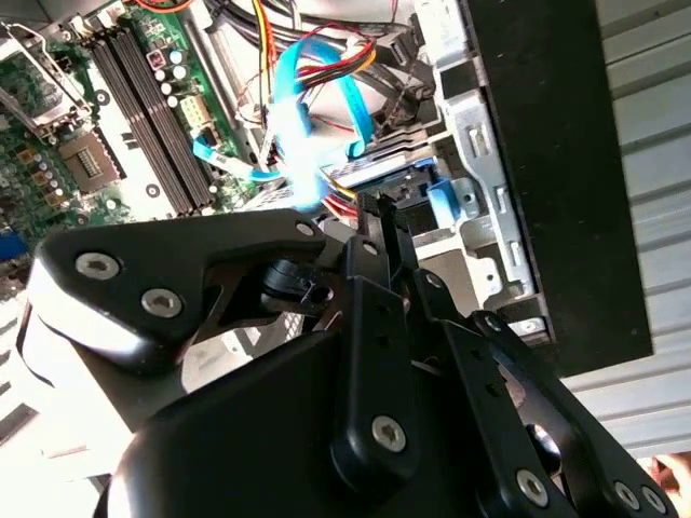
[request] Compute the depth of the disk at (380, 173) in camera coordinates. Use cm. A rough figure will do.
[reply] 18 cm
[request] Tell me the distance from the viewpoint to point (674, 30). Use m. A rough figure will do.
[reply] 0.27 m
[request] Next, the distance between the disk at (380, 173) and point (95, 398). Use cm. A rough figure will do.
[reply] 14 cm
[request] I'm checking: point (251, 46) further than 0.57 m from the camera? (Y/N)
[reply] N
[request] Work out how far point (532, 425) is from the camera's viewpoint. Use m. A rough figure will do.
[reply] 0.10 m
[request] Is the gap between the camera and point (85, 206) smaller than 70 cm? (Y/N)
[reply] Y
